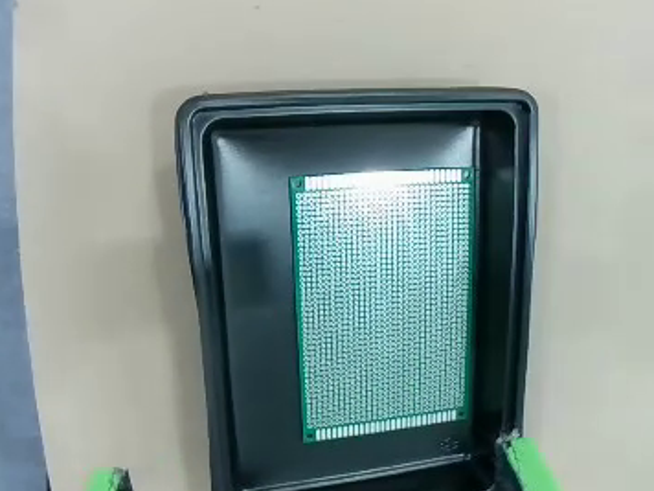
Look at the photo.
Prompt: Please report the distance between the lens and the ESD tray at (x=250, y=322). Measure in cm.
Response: 27.3 centimeters

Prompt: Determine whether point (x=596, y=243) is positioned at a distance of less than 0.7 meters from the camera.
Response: yes

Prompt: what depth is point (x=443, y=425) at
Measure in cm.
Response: 30.6 centimeters

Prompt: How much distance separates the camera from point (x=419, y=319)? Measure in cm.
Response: 29.1 centimeters

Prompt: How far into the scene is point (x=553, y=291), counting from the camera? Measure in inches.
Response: 12.0 inches

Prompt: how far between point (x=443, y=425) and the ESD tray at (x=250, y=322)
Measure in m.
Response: 0.108 meters

